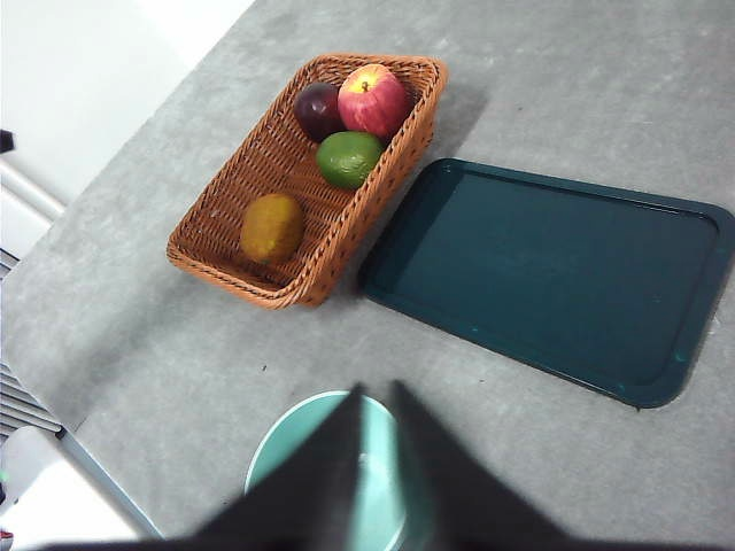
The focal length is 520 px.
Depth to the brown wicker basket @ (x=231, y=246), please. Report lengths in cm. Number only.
54.8

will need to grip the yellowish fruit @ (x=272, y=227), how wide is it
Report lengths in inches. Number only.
2.3

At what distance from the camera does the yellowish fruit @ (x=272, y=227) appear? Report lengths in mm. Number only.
478

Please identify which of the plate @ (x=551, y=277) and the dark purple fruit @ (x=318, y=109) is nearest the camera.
plate

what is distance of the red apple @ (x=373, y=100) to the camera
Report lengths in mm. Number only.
484

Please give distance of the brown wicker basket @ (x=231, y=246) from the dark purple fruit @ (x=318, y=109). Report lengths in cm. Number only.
16.9

